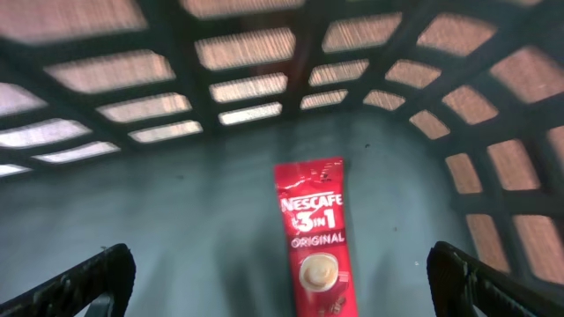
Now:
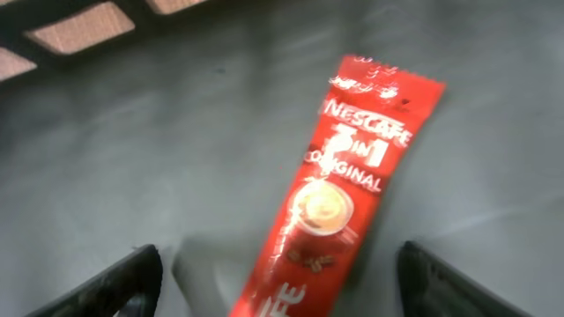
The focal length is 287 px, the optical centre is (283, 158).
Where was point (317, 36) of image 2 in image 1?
[256, 165]
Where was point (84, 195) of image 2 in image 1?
[61, 271]
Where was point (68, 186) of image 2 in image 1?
[47, 262]
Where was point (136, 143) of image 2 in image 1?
[112, 231]
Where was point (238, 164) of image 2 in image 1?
[191, 253]
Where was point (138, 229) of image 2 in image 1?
hidden
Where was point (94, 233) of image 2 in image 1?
hidden
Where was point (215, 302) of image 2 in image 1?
out of view
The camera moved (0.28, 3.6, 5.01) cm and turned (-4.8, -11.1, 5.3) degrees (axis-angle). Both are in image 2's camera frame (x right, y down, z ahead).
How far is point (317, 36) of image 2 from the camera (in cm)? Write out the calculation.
Same point in image 1: (256, 165)
Lens distortion: small
Without the rotation = (256, 165) rotated by (4.8, 11.1, -5.3) degrees = (311, 141)
Disparity in y = 141 - 36 = 105 px
Pixels from centre = 141 - 158 = -17 px
Depth = (focal length * move down - pixels from centre * move ahead) / disparity = (287 * 3.6 - (-17) * 5.01) / 105 = (1033.2 - (-85.17)) / 105 = 1118.37 / 105 = 10.7 cm
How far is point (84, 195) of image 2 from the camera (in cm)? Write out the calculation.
Same point in image 1: (61, 271)
Lens distortion: small
Without the rotation = (61, 271) rotated by (4.8, 11.1, -5.3) degrees = (152, 248)
Disparity in x = 152 - 84 = 68 px
Pixels from centre = 152 - 283 = -131 px
Depth = (focal length * move right - pixels from centre * move ahead) / disparity = (287 * 0.28 - (-131) * 5.01) / 68 = (80.36 - (-656.31)) / 68 = 736.67 / 68 = 10.8 cm
